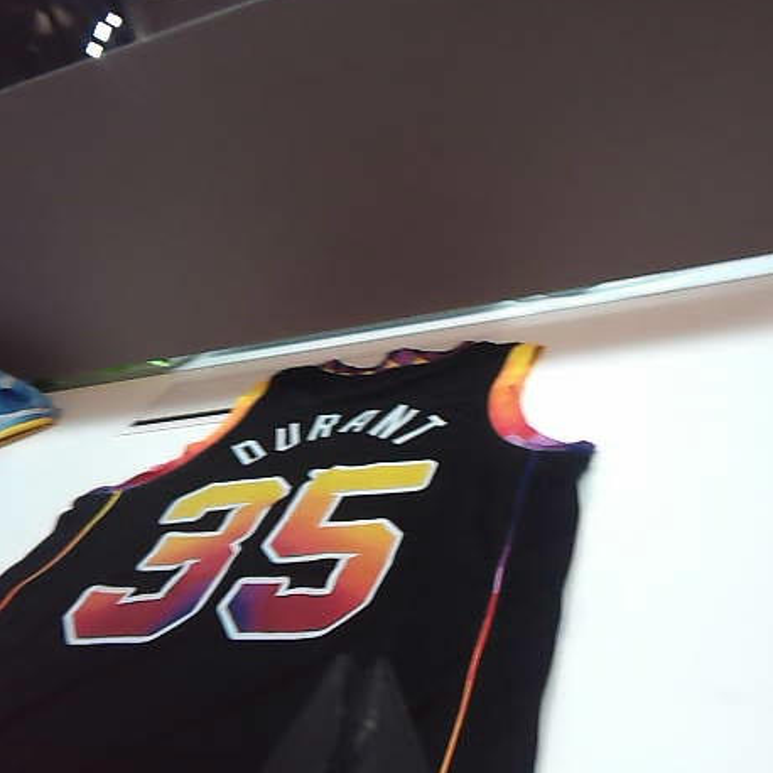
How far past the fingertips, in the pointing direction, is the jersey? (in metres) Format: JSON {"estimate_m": 0.337}
